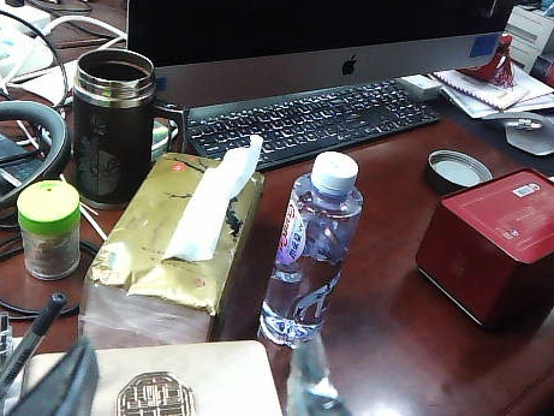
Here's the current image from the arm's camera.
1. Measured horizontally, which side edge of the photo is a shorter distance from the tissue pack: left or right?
left
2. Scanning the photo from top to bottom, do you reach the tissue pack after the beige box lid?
no
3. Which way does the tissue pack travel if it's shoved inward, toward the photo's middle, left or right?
right
